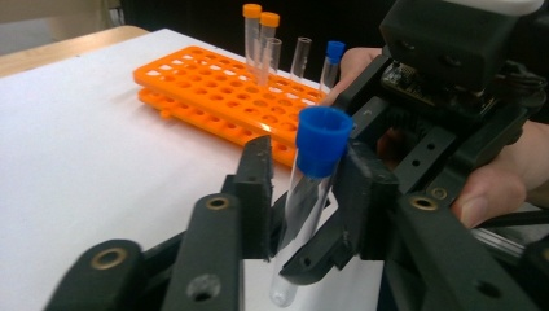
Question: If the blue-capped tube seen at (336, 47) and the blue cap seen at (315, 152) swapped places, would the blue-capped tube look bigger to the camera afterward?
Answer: Yes

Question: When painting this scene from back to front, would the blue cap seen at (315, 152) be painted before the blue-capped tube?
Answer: No

